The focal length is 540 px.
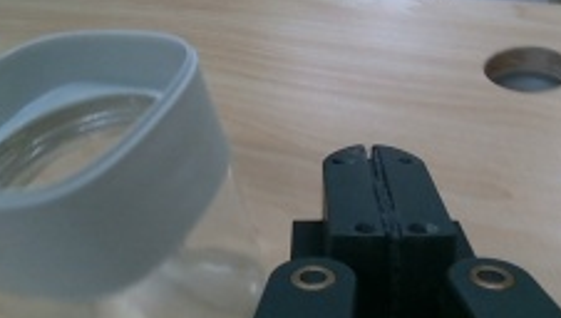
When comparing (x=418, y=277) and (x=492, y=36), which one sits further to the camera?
(x=492, y=36)

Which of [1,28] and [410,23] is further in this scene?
[1,28]

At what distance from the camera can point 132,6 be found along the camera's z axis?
0.477 meters

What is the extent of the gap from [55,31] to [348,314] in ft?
1.516

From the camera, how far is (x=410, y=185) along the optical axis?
97 mm

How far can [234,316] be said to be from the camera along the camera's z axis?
208 millimetres

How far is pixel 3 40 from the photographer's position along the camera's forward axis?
0.470m

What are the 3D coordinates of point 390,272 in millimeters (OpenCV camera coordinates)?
(17, 17, 81)

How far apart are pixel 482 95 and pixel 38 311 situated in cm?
23.7

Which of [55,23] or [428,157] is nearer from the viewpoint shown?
[428,157]

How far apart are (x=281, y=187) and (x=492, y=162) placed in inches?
3.93

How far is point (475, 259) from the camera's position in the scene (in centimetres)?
7.5

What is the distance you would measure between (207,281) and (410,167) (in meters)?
0.137

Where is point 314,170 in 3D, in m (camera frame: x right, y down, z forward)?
(0.017, 0.005, 0.265)

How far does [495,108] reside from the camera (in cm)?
27.4

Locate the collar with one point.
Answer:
(68,175)

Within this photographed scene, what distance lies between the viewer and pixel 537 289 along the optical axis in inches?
2.66

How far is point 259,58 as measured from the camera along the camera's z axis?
36.3cm
